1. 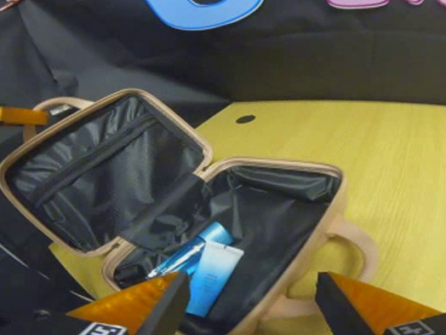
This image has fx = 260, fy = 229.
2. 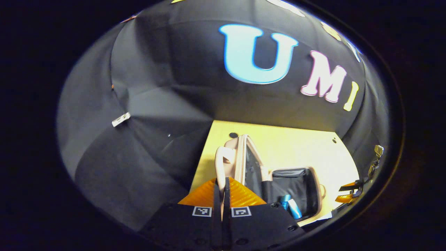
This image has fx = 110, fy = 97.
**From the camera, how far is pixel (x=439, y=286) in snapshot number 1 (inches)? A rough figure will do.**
7 inches

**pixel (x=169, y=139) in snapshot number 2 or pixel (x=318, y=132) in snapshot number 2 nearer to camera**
pixel (x=169, y=139) in snapshot number 2

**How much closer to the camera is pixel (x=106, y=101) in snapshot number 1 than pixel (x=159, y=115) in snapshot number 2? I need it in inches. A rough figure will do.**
4 inches

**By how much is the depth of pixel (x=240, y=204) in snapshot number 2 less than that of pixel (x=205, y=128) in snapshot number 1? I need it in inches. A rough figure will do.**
26 inches

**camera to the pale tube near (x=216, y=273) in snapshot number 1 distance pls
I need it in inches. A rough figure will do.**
12 inches

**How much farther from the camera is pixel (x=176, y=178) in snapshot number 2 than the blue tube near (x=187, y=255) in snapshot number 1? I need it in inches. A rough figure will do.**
10 inches

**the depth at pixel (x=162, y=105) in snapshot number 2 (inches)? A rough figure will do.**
19 inches

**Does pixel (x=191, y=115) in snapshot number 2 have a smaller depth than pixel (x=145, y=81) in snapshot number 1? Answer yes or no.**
yes

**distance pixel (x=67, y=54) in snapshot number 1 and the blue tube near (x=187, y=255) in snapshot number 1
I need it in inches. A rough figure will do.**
29 inches

